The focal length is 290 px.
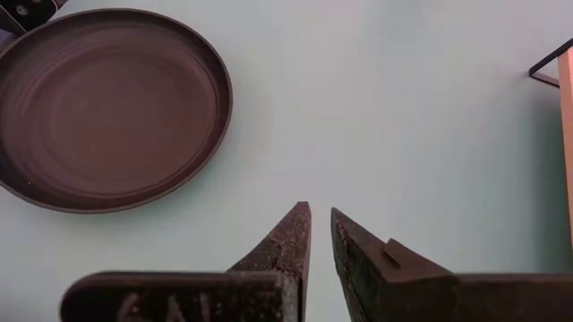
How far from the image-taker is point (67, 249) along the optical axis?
8.44 inches

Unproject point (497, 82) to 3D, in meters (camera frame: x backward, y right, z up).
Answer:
(-0.338, 0.246, 0.094)

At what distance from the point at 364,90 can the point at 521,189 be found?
7.34 inches

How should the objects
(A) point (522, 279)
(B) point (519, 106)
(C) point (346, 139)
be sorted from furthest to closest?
(B) point (519, 106)
(C) point (346, 139)
(A) point (522, 279)

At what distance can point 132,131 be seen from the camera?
0.25 metres

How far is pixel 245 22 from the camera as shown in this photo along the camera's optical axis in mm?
314

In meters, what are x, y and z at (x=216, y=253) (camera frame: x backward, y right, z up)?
(-0.228, -0.056, -0.071)

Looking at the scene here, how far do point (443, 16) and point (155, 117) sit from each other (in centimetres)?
36.2

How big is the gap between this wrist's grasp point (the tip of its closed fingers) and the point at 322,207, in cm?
14.9

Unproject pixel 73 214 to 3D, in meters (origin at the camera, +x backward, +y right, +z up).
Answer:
(-0.224, -0.165, -0.040)

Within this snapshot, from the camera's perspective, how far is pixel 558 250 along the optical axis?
273 mm

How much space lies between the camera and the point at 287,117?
0.28 meters

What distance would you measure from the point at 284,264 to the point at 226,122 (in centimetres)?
20.4

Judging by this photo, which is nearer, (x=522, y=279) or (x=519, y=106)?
(x=522, y=279)

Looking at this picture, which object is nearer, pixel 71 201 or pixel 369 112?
pixel 71 201

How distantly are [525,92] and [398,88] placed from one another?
0.16m

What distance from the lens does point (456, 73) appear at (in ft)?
1.09

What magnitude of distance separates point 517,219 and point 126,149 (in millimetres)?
366

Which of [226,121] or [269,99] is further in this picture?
[269,99]

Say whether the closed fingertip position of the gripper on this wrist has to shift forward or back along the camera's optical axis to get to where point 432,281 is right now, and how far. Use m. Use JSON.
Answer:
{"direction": "back", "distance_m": 0.067}

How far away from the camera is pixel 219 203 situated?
0.796 ft

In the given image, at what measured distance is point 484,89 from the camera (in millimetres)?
331

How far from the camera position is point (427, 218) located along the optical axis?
26.5cm

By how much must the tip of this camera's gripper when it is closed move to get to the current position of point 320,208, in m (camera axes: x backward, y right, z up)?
(-0.145, 0.019, -0.022)

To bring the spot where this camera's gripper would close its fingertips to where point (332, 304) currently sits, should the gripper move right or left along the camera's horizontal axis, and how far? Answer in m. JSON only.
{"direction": "right", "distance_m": 0.025}

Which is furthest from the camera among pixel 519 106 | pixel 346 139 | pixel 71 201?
pixel 519 106

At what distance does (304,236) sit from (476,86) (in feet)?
1.14
